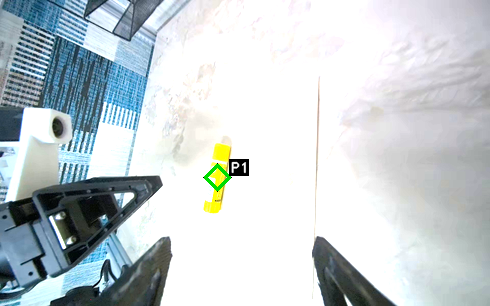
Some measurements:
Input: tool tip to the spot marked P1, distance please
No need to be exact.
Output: 0.17 meters
